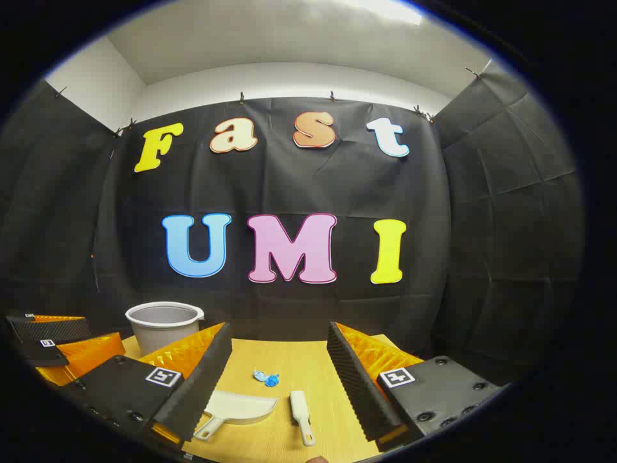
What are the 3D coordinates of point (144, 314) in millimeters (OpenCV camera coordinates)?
(-477, 283, 415)

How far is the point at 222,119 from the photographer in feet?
2.690

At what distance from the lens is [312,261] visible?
2.622 ft

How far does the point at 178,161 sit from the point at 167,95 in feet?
2.345

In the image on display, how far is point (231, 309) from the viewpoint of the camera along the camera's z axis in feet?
2.481

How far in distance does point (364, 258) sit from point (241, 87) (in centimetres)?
126.1

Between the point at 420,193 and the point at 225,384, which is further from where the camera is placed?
the point at 420,193

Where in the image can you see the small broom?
(301, 408)

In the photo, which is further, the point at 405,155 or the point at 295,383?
the point at 405,155

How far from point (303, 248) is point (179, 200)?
59.0 centimetres

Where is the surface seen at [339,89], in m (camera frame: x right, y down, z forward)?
(0.233, -0.983, 0.968)

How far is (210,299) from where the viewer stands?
75.0 centimetres

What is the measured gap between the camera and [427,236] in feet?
2.813

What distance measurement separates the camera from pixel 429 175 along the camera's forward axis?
35.08 inches

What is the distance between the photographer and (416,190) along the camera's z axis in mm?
875

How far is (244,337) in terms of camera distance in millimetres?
752

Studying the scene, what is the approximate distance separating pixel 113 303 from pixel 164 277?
387mm
